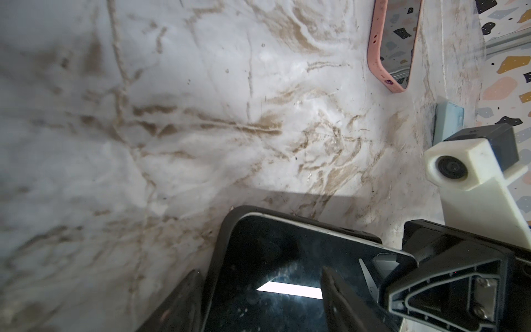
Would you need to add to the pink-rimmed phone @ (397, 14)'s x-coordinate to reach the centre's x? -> No
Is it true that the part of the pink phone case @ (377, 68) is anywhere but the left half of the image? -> Yes
